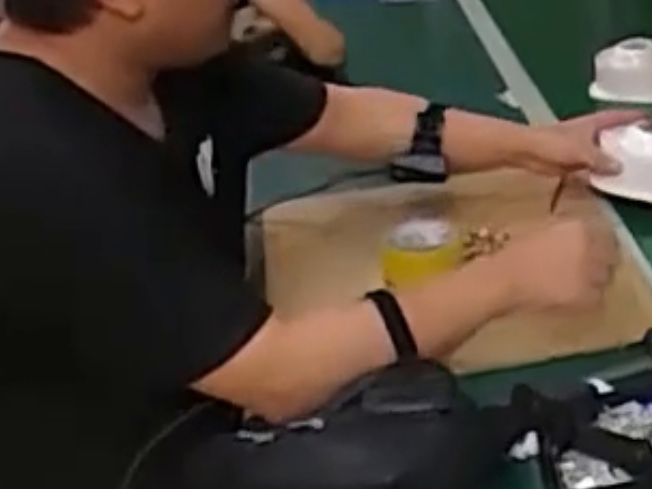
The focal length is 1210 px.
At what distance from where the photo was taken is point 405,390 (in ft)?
3.135

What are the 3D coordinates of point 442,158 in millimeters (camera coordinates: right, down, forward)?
(130, -96, 1355)

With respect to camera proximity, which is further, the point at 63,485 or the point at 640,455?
the point at 63,485

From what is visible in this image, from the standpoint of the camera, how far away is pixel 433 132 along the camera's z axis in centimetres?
134.5

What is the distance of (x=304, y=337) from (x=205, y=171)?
0.964 feet

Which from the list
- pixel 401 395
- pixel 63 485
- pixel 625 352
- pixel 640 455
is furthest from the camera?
pixel 63 485

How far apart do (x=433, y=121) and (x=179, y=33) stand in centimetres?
35.0

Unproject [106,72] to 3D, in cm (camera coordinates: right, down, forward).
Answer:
(-18.7, -15.2, 110.5)

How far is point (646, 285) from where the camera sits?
1097mm

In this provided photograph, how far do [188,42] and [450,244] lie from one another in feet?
1.145

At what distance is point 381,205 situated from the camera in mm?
1413

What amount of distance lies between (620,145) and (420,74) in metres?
0.562

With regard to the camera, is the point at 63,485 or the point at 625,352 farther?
the point at 63,485

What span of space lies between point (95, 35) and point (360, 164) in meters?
0.389

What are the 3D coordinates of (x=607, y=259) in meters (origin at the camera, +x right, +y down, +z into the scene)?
(0.262, 0.015, 1.110)

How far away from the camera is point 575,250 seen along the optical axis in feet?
3.672

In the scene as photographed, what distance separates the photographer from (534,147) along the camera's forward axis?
135.2 cm

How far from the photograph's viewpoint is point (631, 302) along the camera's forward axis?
1100 mm

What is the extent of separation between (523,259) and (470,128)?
0.257 metres

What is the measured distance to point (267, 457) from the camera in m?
0.946

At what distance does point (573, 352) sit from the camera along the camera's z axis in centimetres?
110.3

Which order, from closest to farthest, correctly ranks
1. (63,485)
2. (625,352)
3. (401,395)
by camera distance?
(401,395) < (625,352) < (63,485)
